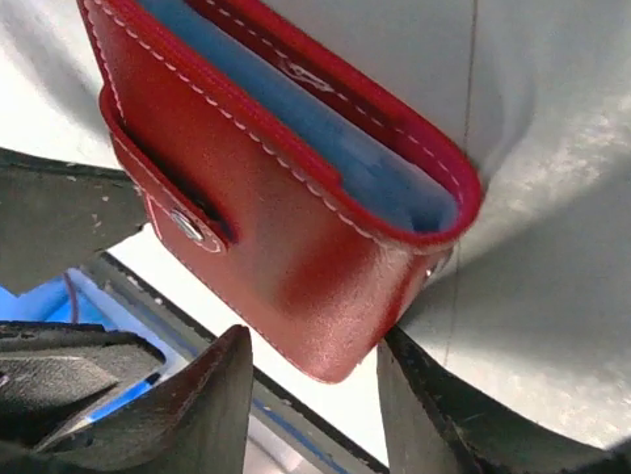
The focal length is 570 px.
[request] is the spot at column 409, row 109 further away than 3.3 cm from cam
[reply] Yes.
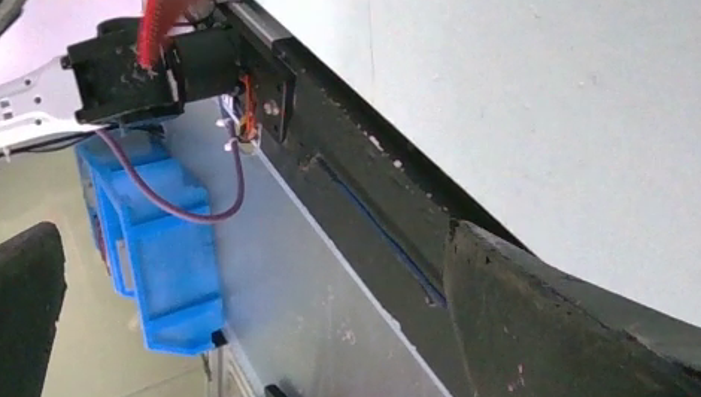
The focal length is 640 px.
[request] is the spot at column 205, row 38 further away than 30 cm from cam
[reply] Yes.
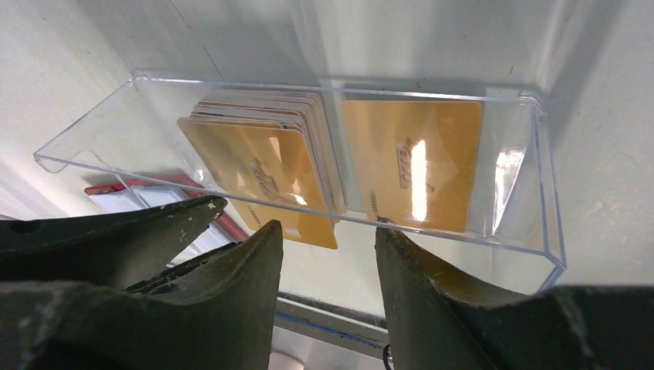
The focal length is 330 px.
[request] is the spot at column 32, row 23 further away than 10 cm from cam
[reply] Yes.
